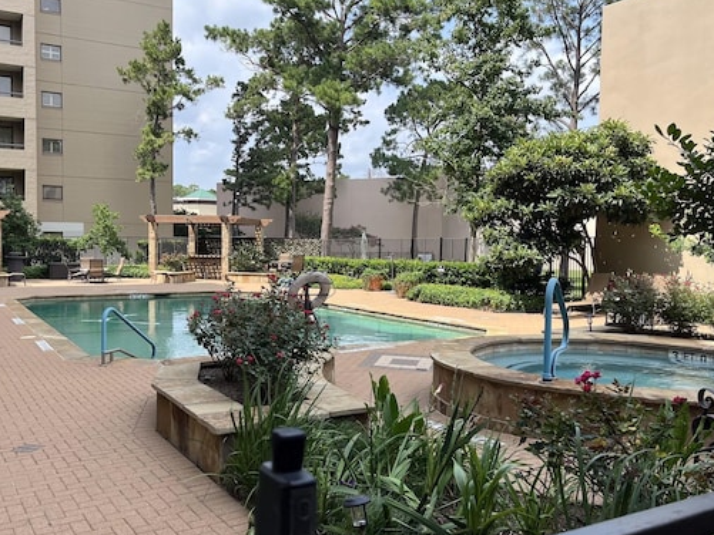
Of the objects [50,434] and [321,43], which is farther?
[321,43]

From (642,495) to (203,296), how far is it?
1882 cm

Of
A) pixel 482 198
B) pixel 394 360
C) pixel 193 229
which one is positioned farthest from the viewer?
pixel 193 229

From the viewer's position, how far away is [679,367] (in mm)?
8934

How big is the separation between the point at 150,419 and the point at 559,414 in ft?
12.9

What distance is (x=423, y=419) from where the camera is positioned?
457cm

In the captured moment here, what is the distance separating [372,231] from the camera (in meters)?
36.2

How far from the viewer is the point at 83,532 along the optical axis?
3733 mm

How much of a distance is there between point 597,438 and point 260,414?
2105 millimetres

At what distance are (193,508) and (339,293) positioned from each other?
17.7 m

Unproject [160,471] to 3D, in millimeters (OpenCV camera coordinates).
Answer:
(-1422, 1480, 4763)

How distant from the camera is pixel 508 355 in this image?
8.99m

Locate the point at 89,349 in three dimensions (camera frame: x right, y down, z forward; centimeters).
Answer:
(-486, 149, 1191)

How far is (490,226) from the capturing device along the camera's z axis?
17.8 meters

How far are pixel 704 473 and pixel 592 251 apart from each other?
16030 millimetres

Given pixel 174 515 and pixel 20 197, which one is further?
pixel 20 197

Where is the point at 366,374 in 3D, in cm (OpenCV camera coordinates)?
(13, 146, 910)

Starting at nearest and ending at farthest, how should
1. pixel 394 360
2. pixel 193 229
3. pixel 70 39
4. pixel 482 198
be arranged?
1. pixel 394 360
2. pixel 482 198
3. pixel 193 229
4. pixel 70 39

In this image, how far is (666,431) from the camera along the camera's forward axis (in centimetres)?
386

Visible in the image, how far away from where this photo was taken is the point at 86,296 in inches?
769

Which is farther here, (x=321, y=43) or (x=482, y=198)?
(x=321, y=43)

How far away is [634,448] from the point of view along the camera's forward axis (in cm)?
373

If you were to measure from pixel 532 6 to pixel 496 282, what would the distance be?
19093 millimetres
